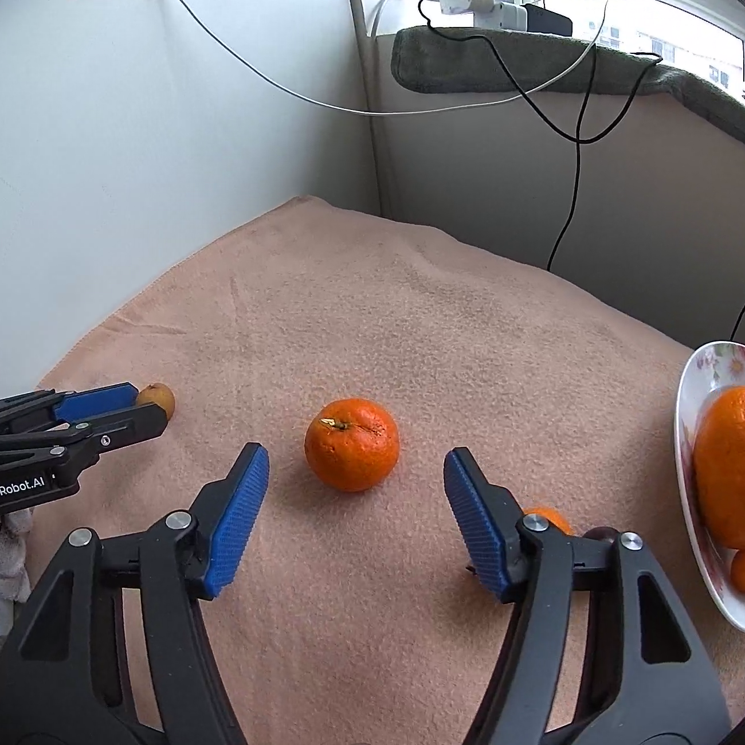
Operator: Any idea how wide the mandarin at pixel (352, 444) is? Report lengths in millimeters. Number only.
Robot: 39
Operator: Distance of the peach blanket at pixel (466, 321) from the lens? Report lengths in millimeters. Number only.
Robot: 209
